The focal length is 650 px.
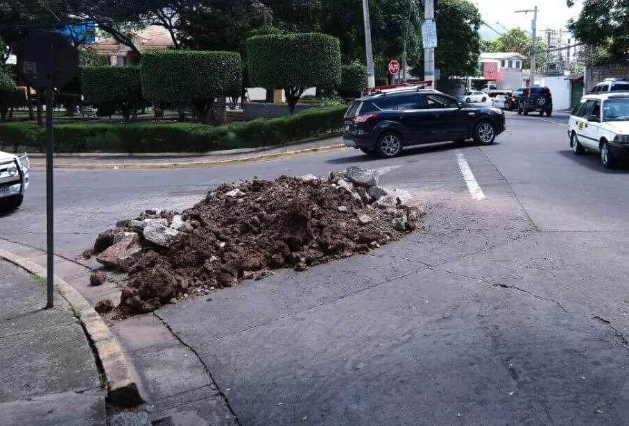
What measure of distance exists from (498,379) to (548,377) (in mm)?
352

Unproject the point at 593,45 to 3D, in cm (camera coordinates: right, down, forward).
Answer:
(1749, -1051, 4100)

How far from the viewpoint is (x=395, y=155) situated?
17.7 metres

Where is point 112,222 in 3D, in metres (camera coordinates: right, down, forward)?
(-3.57, 0.17, 11.57)

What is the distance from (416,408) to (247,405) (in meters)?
1.17

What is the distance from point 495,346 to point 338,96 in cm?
3840

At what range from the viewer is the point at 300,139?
77.7 feet

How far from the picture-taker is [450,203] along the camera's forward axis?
1067 cm

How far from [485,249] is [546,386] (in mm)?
3627

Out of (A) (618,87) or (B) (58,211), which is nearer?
(B) (58,211)

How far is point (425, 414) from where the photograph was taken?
421 centimetres

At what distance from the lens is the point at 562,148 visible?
59.3ft

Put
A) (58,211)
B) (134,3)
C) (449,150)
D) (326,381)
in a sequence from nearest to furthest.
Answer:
(326,381)
(58,211)
(449,150)
(134,3)

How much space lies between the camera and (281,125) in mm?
23366

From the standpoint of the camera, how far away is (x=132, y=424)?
413 cm

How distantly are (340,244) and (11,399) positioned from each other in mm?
4396

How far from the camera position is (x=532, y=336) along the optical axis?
5.31 m

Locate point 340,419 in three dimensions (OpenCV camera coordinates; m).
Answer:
(0.17, 1.34, 4.24)

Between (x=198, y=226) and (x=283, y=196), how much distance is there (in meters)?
1.21

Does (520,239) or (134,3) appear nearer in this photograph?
(520,239)

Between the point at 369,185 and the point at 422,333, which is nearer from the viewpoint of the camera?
the point at 422,333

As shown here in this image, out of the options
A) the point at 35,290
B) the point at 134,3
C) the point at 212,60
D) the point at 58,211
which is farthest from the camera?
the point at 134,3

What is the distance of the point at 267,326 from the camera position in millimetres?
6055
